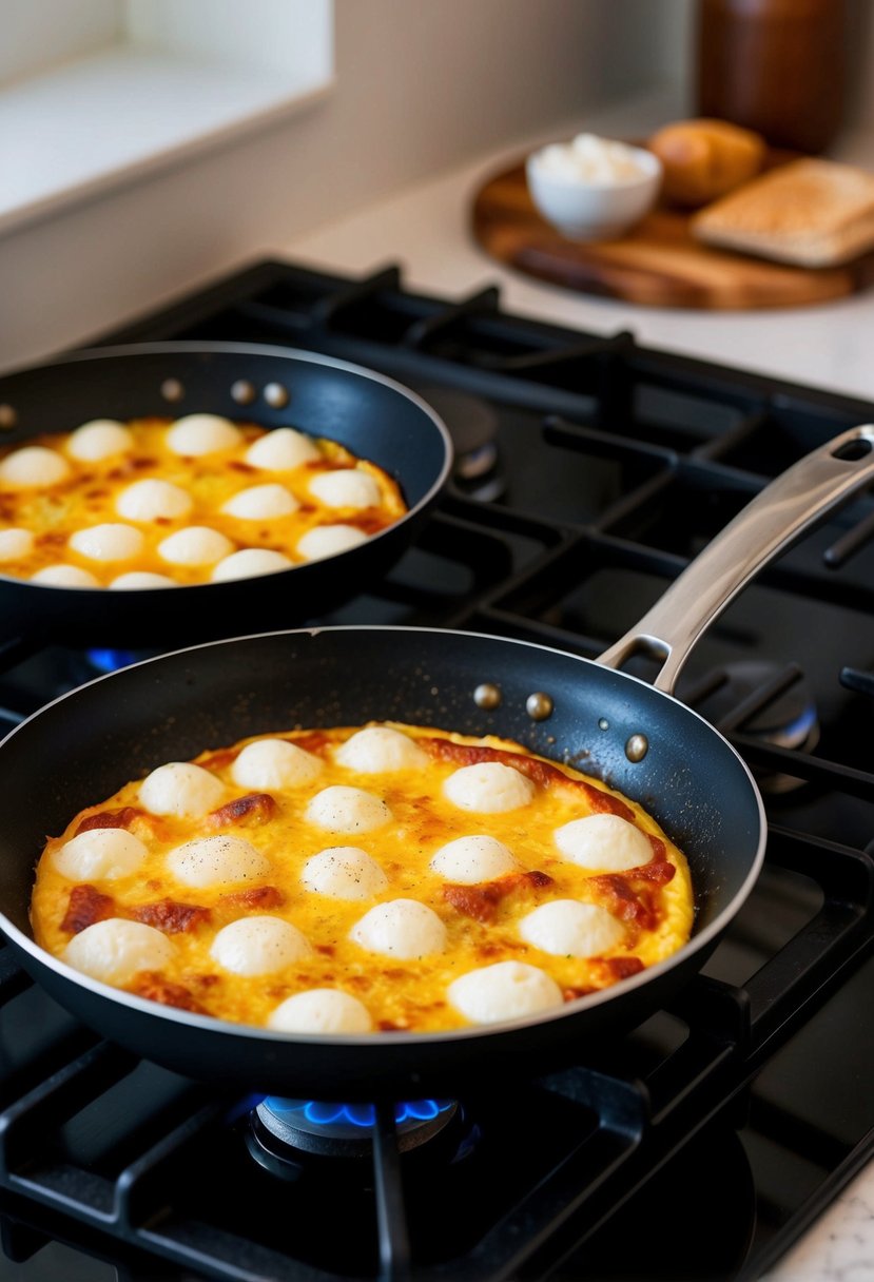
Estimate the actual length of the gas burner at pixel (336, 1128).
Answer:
0.07 meters
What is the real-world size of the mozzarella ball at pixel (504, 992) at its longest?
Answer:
0.04 meters
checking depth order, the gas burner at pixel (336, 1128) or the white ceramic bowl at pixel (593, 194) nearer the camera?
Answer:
the gas burner
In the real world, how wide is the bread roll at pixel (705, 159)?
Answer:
0.07 meters
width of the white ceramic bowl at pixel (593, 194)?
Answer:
0.08 meters
